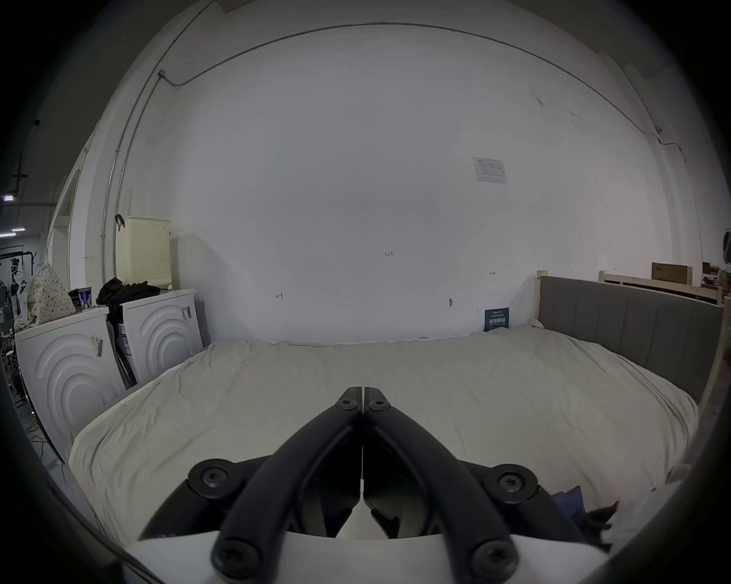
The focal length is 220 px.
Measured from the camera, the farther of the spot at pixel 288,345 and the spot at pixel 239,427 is the spot at pixel 288,345.
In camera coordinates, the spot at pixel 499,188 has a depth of 106.1 centimeters.
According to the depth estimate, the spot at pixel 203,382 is 63.4 centimeters from the camera.
